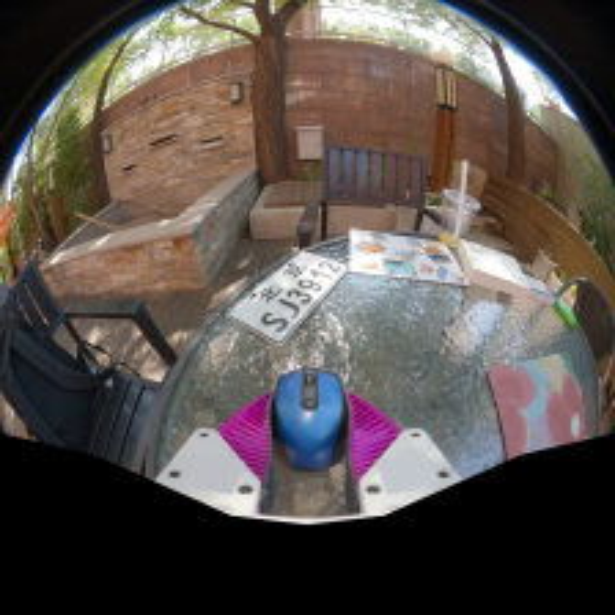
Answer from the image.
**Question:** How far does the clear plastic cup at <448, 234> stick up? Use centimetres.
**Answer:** 11.0 cm.

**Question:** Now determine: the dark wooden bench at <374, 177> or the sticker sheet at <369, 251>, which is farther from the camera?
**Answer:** The dark wooden bench.

